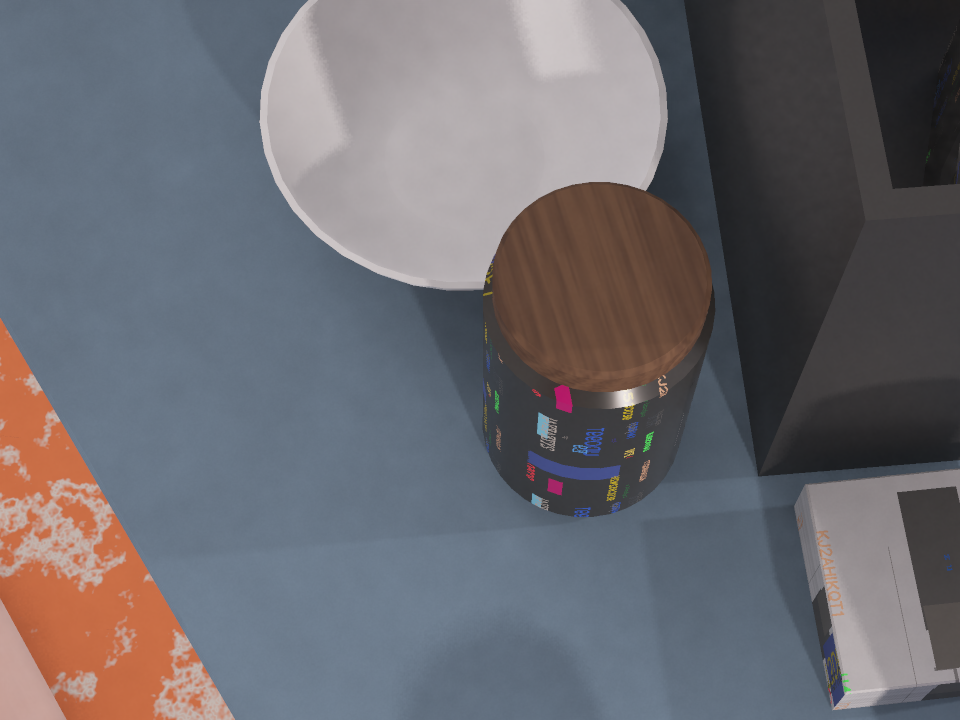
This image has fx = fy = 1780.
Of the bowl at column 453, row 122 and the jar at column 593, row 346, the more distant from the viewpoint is the bowl.
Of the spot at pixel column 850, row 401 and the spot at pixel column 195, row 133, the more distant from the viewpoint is the spot at pixel column 195, row 133.
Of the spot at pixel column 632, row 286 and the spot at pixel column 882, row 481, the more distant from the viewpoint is the spot at pixel column 882, row 481.
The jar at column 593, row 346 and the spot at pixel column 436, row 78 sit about twenty-four centimetres from each other.
